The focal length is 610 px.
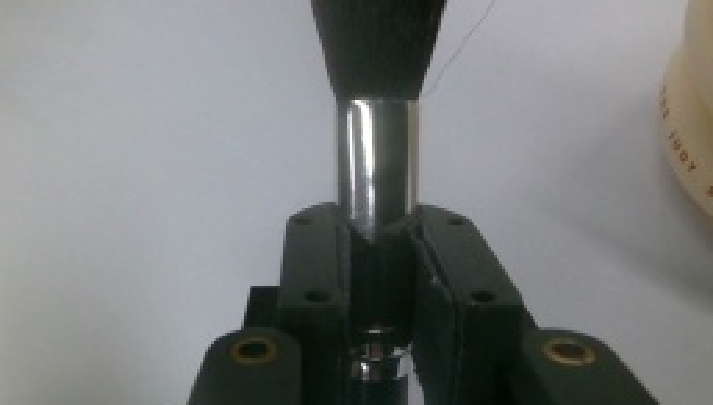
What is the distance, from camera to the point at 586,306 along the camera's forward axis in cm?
17.9

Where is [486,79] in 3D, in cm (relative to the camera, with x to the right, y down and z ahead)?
(4.9, -4.6, 23.2)

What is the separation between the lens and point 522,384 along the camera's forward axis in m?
0.066

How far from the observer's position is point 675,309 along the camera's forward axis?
174 mm

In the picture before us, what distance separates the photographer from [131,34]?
29.1 centimetres

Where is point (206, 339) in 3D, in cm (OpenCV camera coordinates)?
(-5.0, 4.6, 19.6)

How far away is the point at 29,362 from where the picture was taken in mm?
204

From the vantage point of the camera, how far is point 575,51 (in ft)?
0.758

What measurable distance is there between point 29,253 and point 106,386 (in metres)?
0.072

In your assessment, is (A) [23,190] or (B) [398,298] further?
(A) [23,190]

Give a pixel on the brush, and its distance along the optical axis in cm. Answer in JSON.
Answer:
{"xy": [378, 95], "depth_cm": 7.9}

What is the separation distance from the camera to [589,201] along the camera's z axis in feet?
0.645

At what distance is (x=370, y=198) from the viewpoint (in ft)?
0.268

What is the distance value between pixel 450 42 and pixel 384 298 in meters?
0.181

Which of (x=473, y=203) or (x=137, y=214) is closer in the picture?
(x=473, y=203)

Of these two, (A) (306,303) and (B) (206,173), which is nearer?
(A) (306,303)

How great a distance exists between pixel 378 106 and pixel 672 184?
0.150 metres
